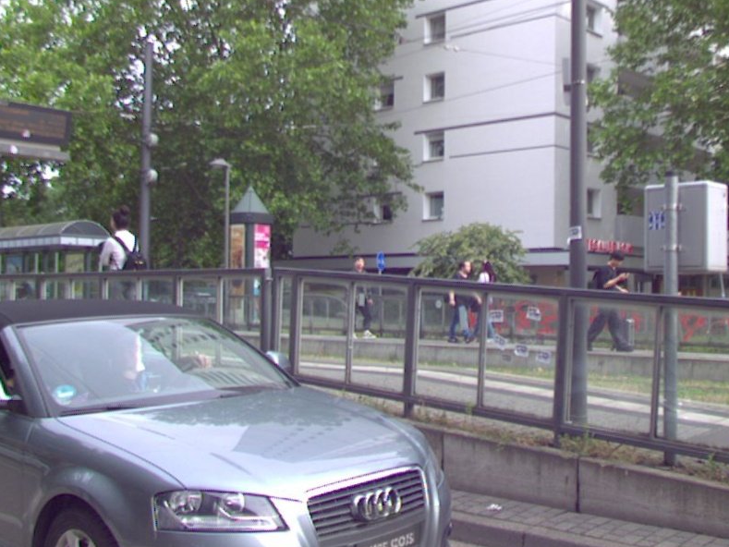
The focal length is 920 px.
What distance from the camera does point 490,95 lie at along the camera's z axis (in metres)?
41.4

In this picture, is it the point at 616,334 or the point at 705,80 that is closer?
the point at 616,334

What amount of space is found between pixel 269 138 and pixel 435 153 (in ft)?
30.3

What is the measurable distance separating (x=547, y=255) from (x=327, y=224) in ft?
30.5

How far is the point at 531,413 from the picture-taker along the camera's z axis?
5.62 m

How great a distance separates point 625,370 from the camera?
14.6 metres

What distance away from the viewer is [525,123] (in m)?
40.1

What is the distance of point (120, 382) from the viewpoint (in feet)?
17.4

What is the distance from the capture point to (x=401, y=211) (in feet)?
147

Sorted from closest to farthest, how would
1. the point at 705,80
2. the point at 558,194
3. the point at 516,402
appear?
the point at 516,402 → the point at 705,80 → the point at 558,194

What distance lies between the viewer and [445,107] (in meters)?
43.1

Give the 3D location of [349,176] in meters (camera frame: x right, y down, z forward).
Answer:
(-0.60, -4.07, 39.86)

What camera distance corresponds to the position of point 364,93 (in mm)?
38313

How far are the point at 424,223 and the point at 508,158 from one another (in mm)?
5575

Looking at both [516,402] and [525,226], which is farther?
[525,226]

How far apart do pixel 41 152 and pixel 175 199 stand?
36.7m

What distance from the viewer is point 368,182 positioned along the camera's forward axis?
4205 cm

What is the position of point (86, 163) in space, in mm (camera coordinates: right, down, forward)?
(-10926, -4247, 36861)

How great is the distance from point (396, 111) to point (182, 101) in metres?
10.9

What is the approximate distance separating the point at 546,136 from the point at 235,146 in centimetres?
1319

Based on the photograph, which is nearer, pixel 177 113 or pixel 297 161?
pixel 297 161

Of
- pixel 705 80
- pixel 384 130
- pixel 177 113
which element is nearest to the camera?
pixel 705 80

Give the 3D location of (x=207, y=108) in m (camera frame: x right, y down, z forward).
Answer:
(-6.81, -7.02, 40.59)
